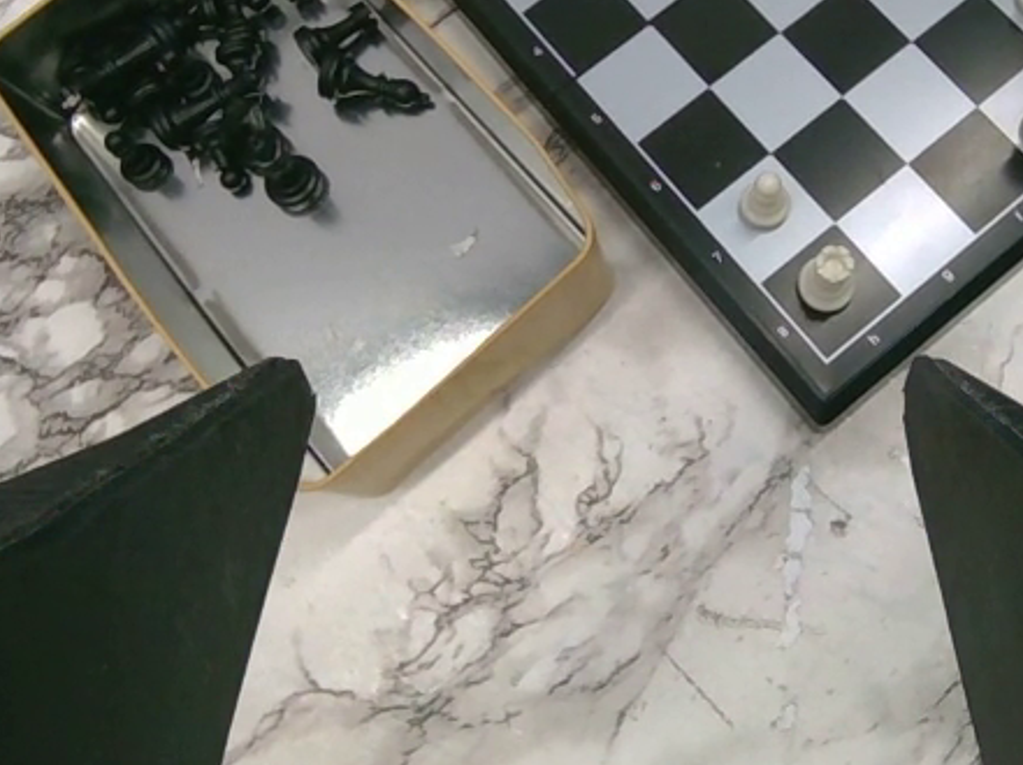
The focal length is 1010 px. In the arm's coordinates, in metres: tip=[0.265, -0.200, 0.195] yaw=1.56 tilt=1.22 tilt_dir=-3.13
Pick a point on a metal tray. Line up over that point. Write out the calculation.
Metal tray: pixel (434, 281)
Where the gripper would land: (659, 503)
Gap right in the picture ≈ -0.075 m
Gap up in the picture ≈ 0.073 m
Picture right, in the arm's axes = (cos(yaw), sin(yaw)) = (cos(1.56), sin(1.56)) = (0.011, 1.000)
Picture up, in the arm's axes = (-sin(yaw), cos(yaw)) = (-1.000, 0.011)
Move = gap right × picture right + gap up × picture up = -0.075 × (0.011, 1.000) + 0.073 × (-1.000, 0.011) = (-0.074, -0.074) m
Target = tip + move = (0.265, -0.200) + (-0.074, -0.074) = (0.191, -0.274) m
Distance to move = √((-0.074)² + (-0.074)²) = 0.105 m
Lined up to begin with (within 0.02 m)? 0.105 ≥ 0.02, so no
